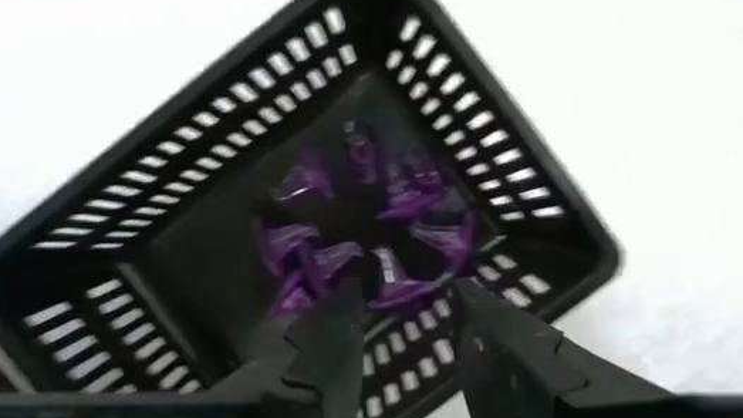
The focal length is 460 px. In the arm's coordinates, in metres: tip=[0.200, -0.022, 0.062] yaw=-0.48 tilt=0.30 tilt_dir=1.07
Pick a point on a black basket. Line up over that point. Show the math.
Black basket: pixel (91, 228)
Spot straight below the gripper: (392, 260)
Gap right in the image ≈ -0.099 m
Gap up in the image ≈ 0.015 m
Image right, in the arm's axes = (cos(yaw), sin(yaw)) = (cos(-0.48), sin(-0.48)) = (0.887, -0.462)
Image up, in the arm's axes = (-sin(yaw), cos(yaw)) = (0.462, 0.887)
Move = gap right × image right + gap up × image up = -0.099 × (0.887, -0.462) + 0.015 × (0.462, 0.887) = (-0.081, 0.059) m
Target = tip + move = (0.200, -0.022) + (-0.081, 0.059) = (0.119, 0.037) m
Distance to move = √((-0.081)² + 0.059²) = 0.100 m
Already lined up (within 0.02 m)? 0.100 ≥ 0.02, so no
